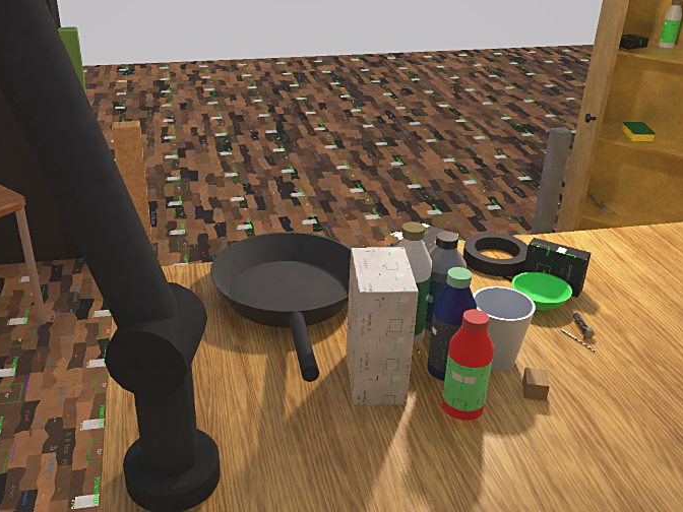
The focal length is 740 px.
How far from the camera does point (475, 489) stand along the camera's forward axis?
828 millimetres

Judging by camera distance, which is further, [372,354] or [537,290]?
[537,290]

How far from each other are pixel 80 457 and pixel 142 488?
1.28 m

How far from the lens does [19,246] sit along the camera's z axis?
2.72 m

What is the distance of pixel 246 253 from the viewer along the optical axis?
1.22m

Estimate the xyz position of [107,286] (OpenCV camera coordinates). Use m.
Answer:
(-0.214, 0.028, 0.661)

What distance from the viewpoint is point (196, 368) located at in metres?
0.99

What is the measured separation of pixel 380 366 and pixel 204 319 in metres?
0.26

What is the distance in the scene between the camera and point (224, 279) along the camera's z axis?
1155 mm

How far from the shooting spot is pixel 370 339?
88.9 cm

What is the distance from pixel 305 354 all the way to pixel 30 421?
1.42 meters

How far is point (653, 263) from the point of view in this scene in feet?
4.22

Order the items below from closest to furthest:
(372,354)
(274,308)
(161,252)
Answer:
(372,354), (274,308), (161,252)

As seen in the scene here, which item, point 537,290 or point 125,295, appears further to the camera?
point 537,290

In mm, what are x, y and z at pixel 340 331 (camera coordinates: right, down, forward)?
(-1, 111, 1077)

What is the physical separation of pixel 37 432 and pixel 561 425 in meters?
1.56

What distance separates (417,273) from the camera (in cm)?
99.7
